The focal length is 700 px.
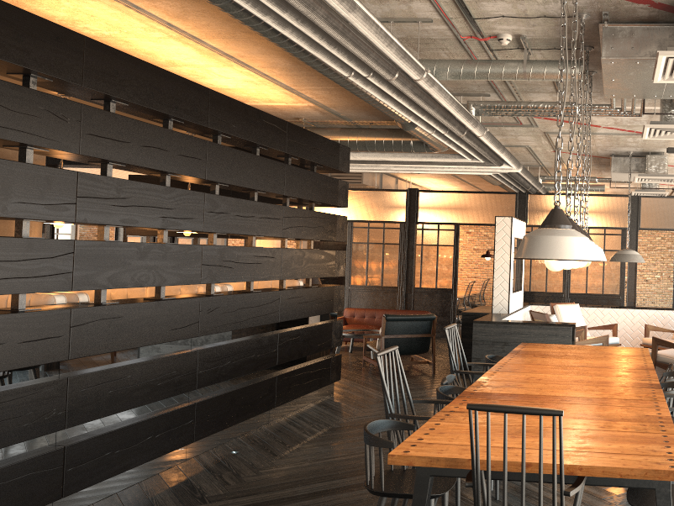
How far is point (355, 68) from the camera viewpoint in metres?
4.56

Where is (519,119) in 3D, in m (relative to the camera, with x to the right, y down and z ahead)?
(1.93, -1.46, 7.43)

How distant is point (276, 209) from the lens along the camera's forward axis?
6709 mm

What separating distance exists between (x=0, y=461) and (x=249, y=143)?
119 inches

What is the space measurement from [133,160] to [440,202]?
808 cm

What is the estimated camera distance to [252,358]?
642 centimetres

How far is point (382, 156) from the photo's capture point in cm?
870

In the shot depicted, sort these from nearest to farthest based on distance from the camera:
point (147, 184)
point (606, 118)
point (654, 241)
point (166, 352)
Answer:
point (147, 184) < point (166, 352) < point (606, 118) < point (654, 241)

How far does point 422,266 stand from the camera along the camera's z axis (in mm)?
13684

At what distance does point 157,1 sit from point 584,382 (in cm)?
360

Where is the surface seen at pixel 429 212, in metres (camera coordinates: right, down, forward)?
(1.61, -0.72, 12.56)

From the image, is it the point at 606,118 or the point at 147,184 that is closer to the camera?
the point at 147,184

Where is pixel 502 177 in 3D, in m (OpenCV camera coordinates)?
(2.41, -1.13, 10.30)

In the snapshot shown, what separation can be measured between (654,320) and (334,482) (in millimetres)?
7264

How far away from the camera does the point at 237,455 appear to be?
19.1ft

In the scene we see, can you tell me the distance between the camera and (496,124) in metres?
7.90

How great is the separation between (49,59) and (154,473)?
276 centimetres

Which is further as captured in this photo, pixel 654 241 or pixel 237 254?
pixel 654 241

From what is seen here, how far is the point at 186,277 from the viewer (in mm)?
5545

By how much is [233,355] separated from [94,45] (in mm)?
2571

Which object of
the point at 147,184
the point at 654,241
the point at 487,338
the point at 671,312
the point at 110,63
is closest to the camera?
the point at 110,63

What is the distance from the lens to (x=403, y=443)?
2919mm

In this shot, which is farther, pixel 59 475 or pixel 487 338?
pixel 487 338
